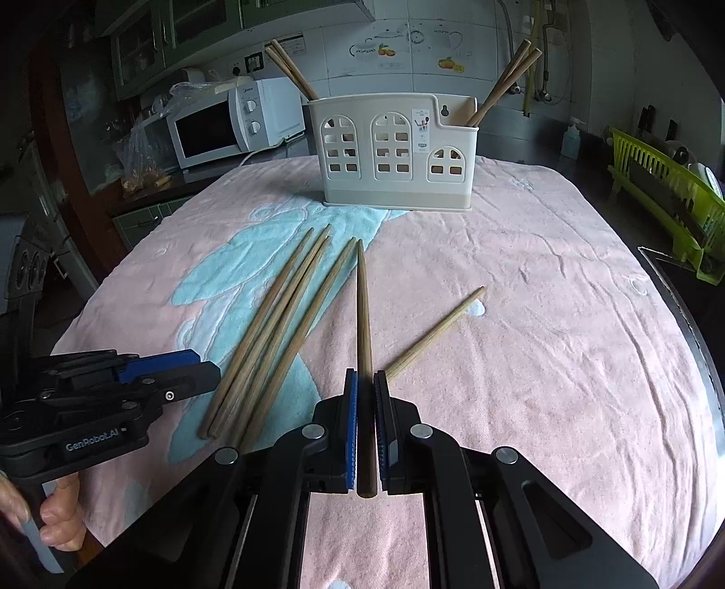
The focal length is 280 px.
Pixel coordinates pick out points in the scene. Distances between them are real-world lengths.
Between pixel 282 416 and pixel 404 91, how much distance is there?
1141mm

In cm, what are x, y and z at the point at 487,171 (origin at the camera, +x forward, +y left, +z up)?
(43.3, -23.3, 25.4)

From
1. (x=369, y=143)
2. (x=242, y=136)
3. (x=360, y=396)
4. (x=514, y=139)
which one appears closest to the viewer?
(x=360, y=396)

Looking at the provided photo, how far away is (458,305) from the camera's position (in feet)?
0.688

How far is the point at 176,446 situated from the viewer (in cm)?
14.1

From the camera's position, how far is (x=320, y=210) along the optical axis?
0.348 meters

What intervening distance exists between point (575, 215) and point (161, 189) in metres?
1.137

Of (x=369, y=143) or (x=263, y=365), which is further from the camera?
(x=369, y=143)

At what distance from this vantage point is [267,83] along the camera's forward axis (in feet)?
2.013

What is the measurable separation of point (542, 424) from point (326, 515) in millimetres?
135

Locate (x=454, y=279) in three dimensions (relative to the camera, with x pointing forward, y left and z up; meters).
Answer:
(0.230, -0.080, 0.025)

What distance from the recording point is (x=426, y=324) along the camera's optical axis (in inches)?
7.83

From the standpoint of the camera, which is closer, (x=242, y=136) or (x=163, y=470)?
(x=163, y=470)

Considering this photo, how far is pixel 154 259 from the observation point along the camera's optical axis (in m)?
0.313

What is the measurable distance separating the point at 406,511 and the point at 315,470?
82mm

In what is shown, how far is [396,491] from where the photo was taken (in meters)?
0.066

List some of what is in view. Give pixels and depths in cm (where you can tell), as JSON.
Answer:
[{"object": "green dish rack", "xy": [666, 190]}, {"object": "cream utensil holder", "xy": [394, 153], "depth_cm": 28.0}, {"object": "white microwave", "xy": [226, 122], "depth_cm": 67.9}]

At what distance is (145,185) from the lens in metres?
0.826
